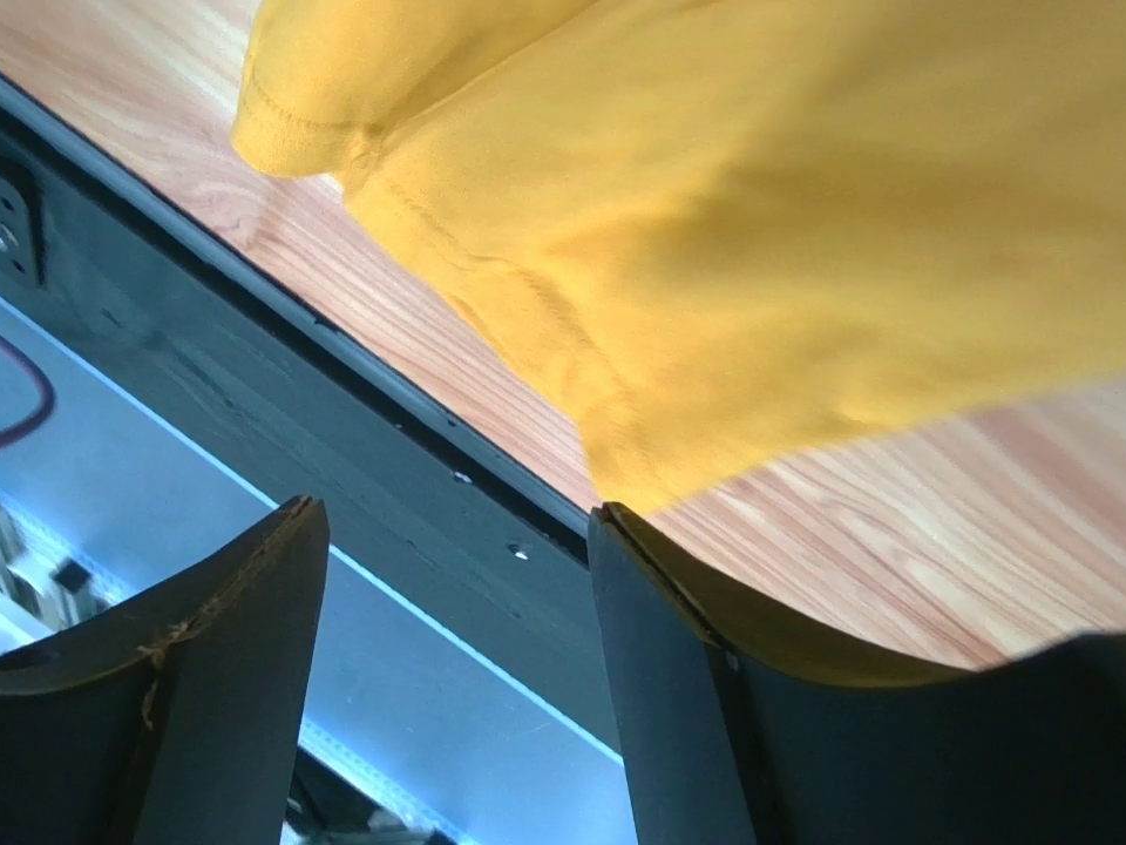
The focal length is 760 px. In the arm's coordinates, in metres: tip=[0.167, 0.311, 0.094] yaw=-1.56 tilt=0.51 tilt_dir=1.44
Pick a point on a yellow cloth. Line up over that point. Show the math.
Yellow cloth: at (808, 211)
Spot straight below the gripper: (595, 301)
Error right in the image ≈ 0.041 m
Error up in the image ≈ 0.036 m
Image right, in the arm's axes = (cos(yaw), sin(yaw)) = (cos(-1.56), sin(-1.56)) = (0.011, -1.000)
Image up, in the arm's axes = (-sin(yaw), cos(yaw)) = (1.000, 0.011)
Move = error right × image right + error up × image up = 0.041 × (0.011, -1.000) + 0.036 × (1.000, 0.011) = (0.036, -0.041) m
New position = tip + move = (0.167, 0.311) + (0.036, -0.041) = (0.203, 0.270) m
Length of the move = √(0.036² + (-0.041)²) = 0.055 m
Lined up before moving (within 0.02 m)? 0.055 ≥ 0.02, so no
